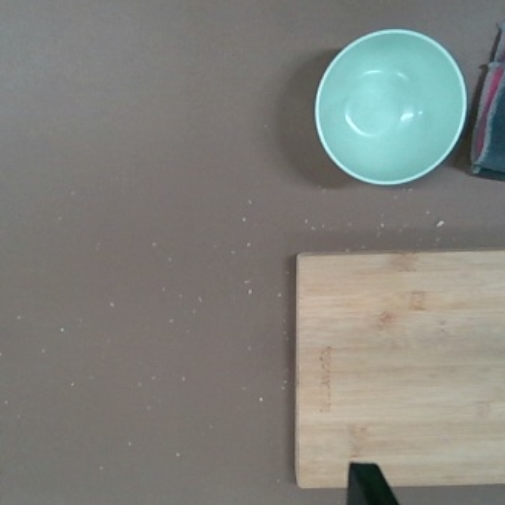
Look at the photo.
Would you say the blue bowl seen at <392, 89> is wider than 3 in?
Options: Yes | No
Yes
